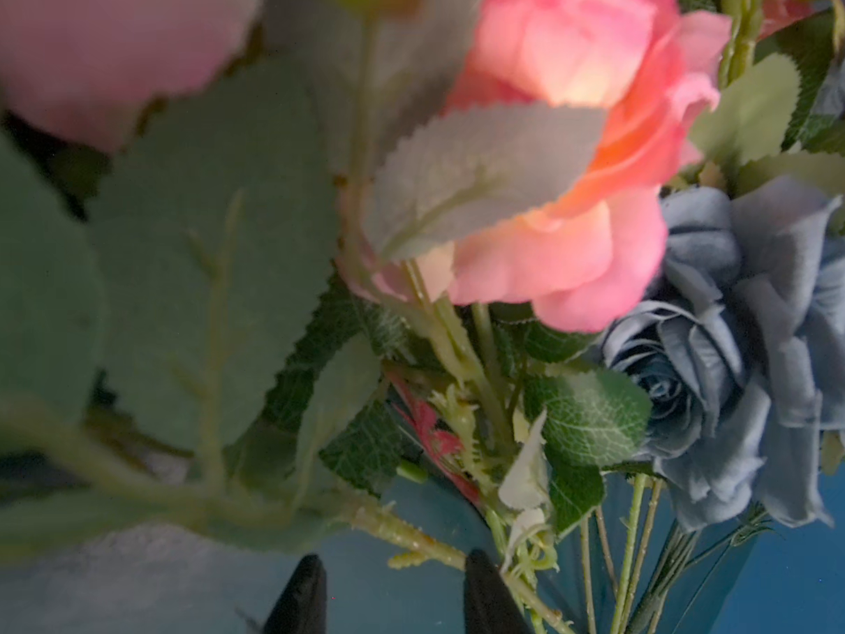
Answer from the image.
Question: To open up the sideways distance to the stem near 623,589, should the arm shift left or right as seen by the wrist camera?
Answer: Left.

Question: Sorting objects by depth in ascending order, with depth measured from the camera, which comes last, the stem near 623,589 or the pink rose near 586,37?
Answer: The stem.

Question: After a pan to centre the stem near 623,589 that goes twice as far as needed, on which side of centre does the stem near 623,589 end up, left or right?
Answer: Left.

